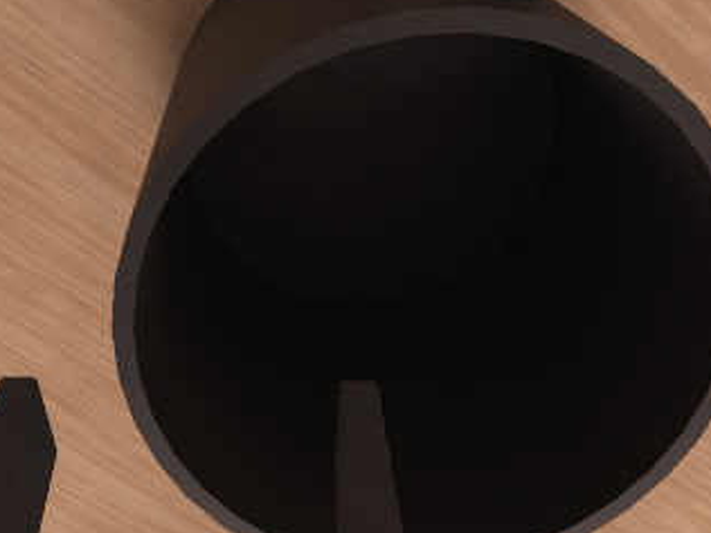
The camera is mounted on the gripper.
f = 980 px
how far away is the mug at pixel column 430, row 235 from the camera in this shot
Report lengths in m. Estimated at 0.240 m.
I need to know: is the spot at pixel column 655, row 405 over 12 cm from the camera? yes
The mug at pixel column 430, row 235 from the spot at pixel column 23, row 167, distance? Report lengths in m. About 0.097 m.
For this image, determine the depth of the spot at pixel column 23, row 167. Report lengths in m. About 0.228 m from the camera.
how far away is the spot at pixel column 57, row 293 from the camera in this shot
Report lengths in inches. Somewhere near 9.5 in.
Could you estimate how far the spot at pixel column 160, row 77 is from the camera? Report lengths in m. Maybe 0.223 m.
